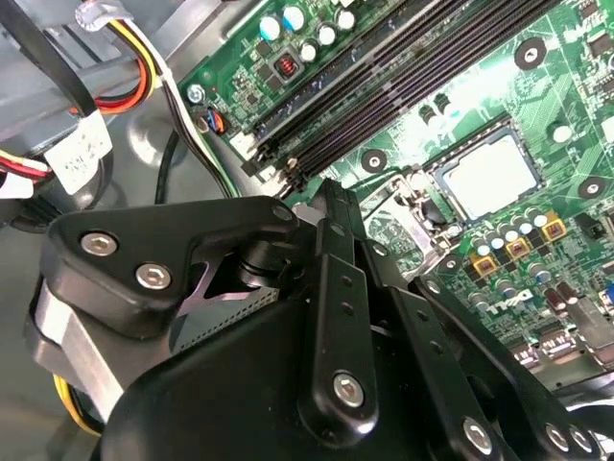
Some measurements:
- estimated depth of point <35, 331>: 0.08 m.
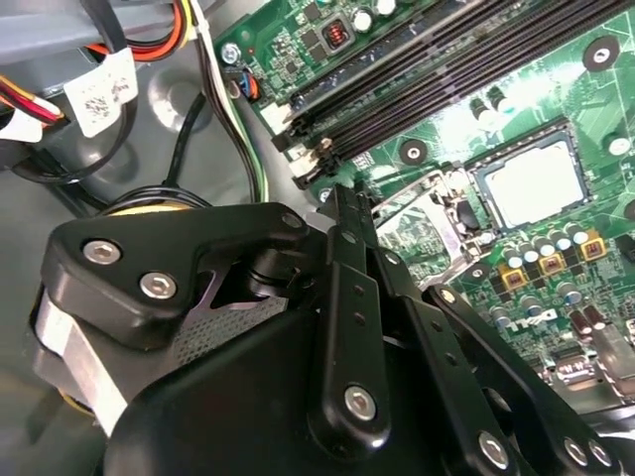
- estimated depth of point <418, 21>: 0.13 m.
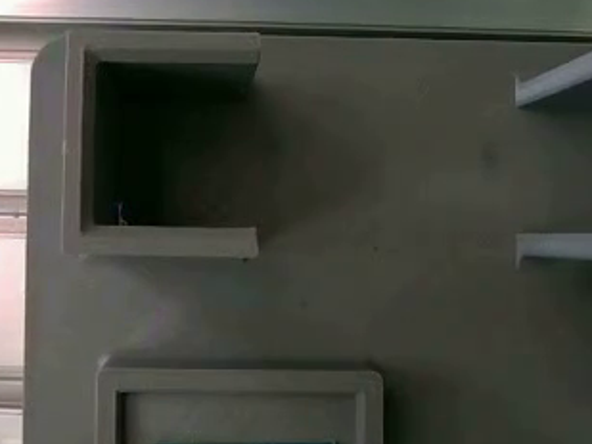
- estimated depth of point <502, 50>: 0.17 m.
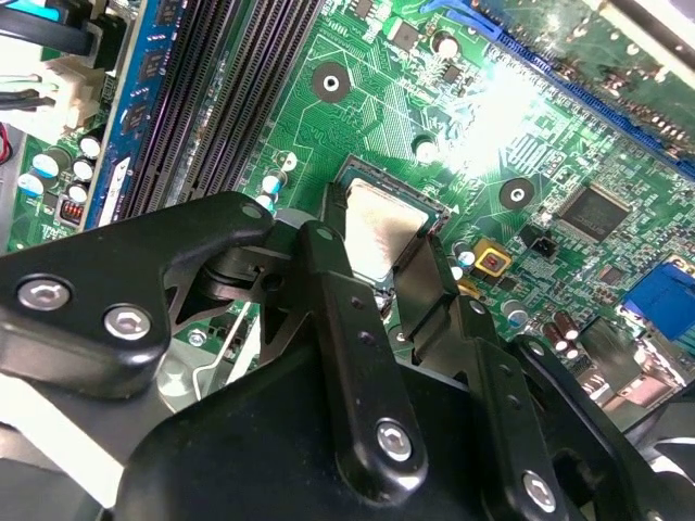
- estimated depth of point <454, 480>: 0.07 m.
